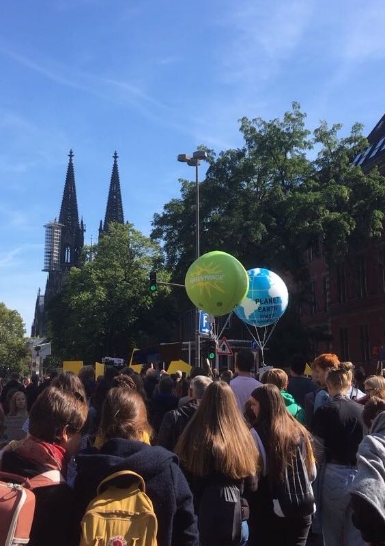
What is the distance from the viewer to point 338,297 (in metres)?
45.8

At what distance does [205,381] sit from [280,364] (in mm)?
30403

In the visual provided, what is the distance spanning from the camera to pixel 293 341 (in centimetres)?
3400

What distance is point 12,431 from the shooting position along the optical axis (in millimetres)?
7461

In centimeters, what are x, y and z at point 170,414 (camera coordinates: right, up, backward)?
(-19, -123, -546)

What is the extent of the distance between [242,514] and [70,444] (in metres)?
1.32

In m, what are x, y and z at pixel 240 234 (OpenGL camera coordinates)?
(2.46, 1.99, -32.31)

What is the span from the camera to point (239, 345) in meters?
35.0

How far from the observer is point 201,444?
143 inches

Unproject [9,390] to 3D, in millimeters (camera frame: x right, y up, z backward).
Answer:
(-2846, -1830, -9859)

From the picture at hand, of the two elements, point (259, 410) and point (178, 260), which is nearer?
point (259, 410)

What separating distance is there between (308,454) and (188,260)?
31067mm

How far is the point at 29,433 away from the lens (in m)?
3.04

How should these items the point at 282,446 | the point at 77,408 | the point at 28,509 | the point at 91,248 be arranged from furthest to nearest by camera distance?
the point at 91,248 > the point at 282,446 > the point at 77,408 > the point at 28,509

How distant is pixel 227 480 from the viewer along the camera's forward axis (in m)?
3.61

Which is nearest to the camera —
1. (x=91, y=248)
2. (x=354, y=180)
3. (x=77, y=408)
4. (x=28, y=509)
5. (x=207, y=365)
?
(x=28, y=509)

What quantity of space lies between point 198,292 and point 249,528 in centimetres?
855

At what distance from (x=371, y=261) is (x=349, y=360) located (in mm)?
6797

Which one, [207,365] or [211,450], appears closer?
[211,450]

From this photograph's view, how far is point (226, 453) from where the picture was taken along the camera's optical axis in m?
3.61

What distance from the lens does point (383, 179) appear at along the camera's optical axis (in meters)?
34.5

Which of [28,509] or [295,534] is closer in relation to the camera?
[28,509]

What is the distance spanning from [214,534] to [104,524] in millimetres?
1142
